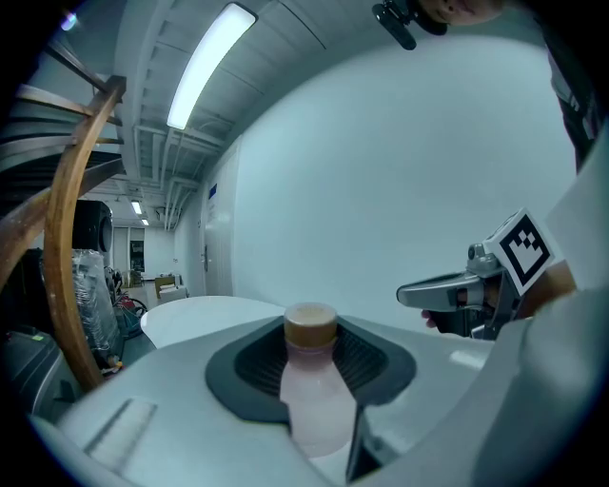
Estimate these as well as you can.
* **the spot at (204, 256) depth from viewpoint:** 153 centimetres
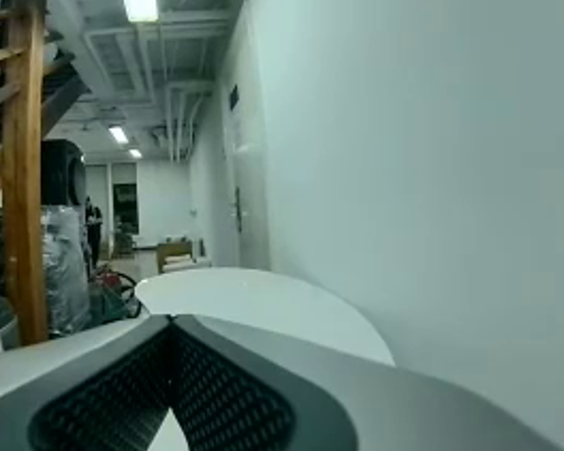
* **the spot at (58, 146) depth from viewpoint:** 215 centimetres
